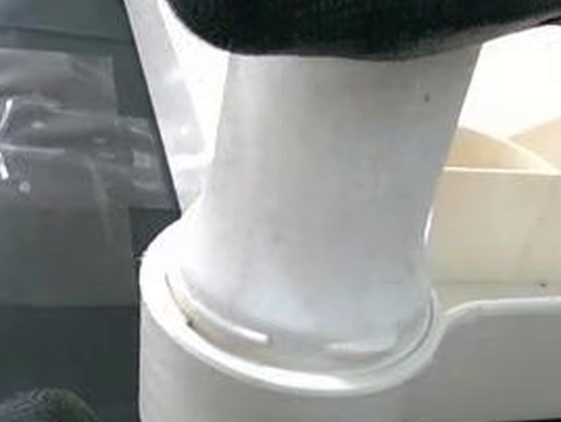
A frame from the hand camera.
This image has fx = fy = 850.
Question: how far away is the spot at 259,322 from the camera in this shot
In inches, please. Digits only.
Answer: 5.3

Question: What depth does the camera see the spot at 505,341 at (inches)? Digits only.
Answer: 6.2

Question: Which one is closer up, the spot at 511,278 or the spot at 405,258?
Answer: spot at 405,258

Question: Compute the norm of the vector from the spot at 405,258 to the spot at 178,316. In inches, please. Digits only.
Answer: 1.5

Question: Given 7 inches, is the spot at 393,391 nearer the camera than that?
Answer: yes

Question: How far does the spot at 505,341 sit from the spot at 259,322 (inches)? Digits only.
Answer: 2.1

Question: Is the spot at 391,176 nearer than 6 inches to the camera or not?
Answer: yes

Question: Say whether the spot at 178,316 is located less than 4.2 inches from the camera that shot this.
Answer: no

